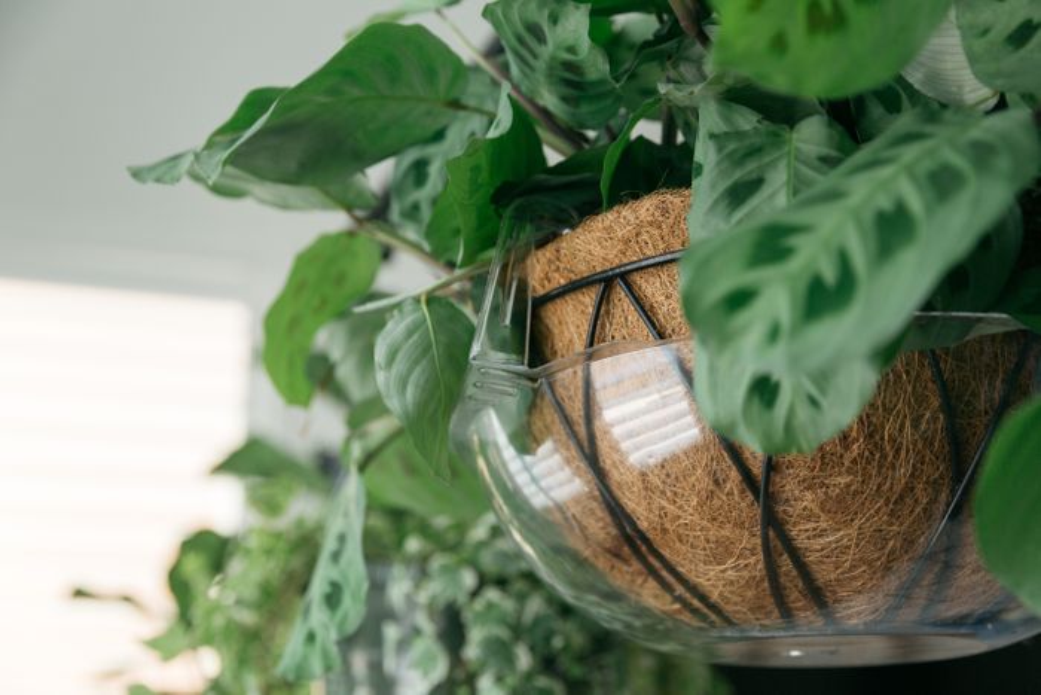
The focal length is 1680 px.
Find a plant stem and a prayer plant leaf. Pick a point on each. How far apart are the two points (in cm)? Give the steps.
Plant stem: at (530, 106), depth ≈ 80.8 cm
Prayer plant leaf: at (351, 110), depth ≈ 73.7 cm
Offset across the image ≈ 7.9 cm
Depth offset = 80.8 - 73.7 = 7.1 cm
Straight-line distance = sqrt(offset across the image^2 + depth offset^2) = sqrt(7.9^2 + 7.1^2) = 10.6 cm
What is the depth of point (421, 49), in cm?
75.0
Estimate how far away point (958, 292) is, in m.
0.58
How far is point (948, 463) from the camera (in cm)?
60.3
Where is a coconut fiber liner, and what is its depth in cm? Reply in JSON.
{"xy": [717, 485], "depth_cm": 61.5}
